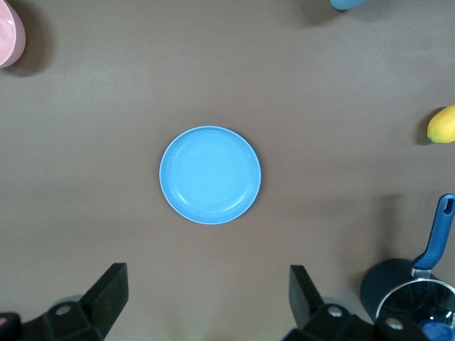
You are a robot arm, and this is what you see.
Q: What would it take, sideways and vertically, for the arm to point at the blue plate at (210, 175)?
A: 2.4 cm left and 0.5 cm up to line up with the blue plate at (210, 175).
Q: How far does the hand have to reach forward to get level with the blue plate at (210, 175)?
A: The blue plate at (210, 175): 39.9 cm.
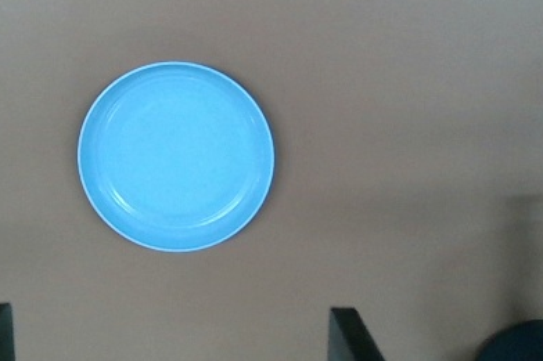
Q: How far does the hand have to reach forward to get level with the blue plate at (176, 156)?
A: The blue plate: 39.9 cm.
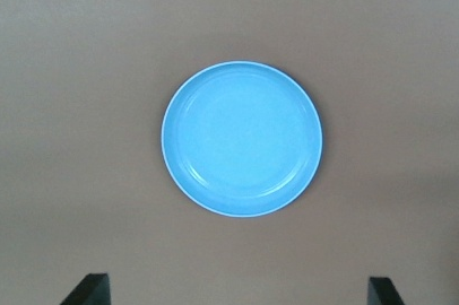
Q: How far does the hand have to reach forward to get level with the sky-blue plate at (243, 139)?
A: The sky-blue plate: 39.9 cm.
